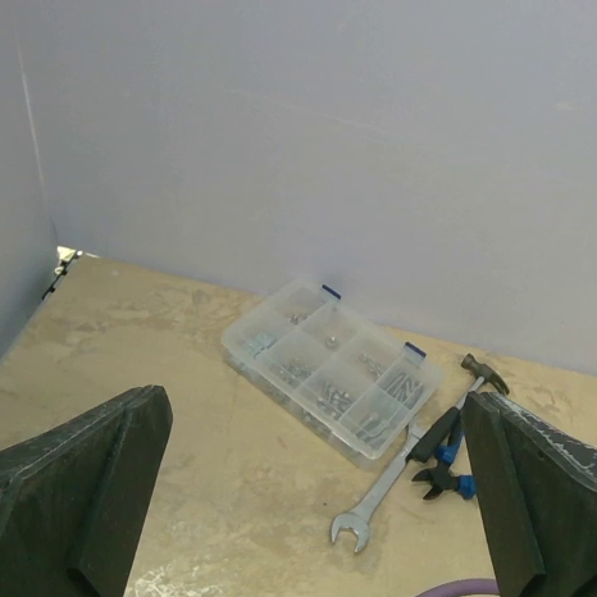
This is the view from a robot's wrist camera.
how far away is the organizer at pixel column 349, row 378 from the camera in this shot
22.1in.
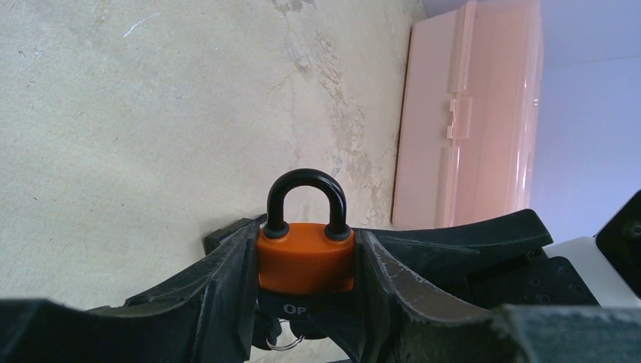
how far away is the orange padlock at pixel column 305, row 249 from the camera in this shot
5.1in.
